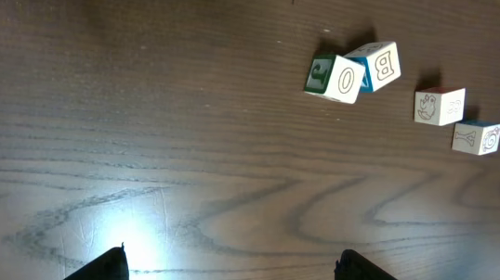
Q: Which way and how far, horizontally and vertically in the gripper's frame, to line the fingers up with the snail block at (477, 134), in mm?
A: Right 253 mm, down 42 mm
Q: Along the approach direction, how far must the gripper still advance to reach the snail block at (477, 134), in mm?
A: 218 mm
